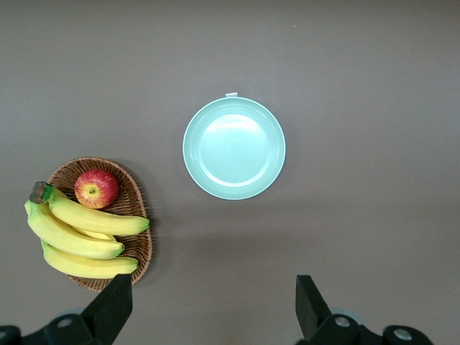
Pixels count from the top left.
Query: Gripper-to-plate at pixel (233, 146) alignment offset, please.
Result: Right: 1.3 cm, up: 8.4 cm.
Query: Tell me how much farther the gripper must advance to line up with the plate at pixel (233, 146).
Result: About 39.4 cm.
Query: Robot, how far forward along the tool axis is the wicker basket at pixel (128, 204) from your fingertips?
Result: About 39.5 cm.
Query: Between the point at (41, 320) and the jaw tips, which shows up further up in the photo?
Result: The jaw tips.
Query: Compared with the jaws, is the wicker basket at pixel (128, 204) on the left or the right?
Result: Left.
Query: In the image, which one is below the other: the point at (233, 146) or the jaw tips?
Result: The jaw tips.
